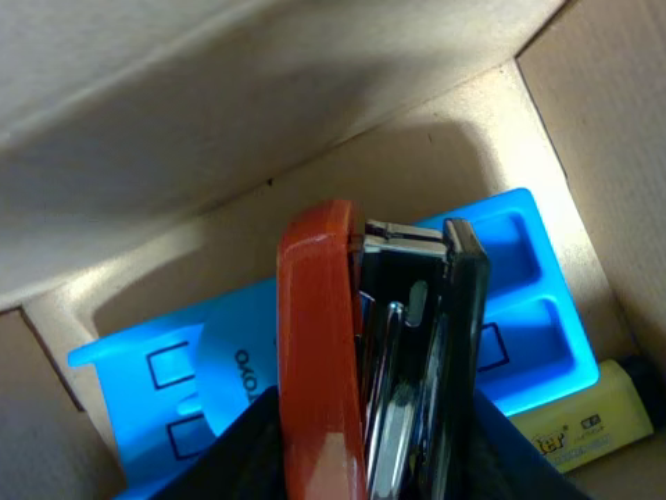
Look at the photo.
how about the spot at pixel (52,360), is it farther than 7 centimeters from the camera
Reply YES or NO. YES
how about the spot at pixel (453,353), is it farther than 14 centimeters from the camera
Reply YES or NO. NO
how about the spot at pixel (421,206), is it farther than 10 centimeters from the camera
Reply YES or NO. YES
